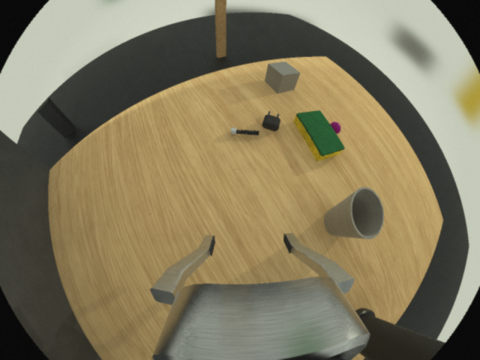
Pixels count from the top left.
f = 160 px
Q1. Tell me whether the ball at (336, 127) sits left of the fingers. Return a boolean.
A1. false

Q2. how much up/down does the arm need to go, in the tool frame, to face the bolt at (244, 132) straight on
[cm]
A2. up: 12.6

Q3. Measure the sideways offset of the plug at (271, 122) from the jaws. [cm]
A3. right: 5.0

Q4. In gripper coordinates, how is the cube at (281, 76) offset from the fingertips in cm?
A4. right: 8.3, up: 26.4 and forward: 18.7

